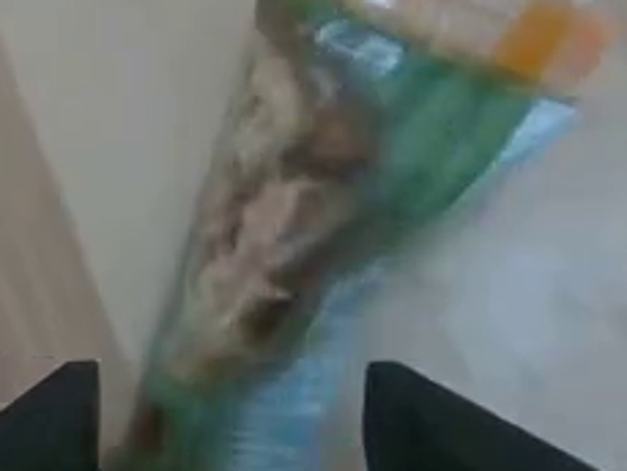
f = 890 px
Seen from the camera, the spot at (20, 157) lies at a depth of 140 mm.
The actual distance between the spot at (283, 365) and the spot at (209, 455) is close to 16 mm.
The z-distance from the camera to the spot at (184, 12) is 147 mm.
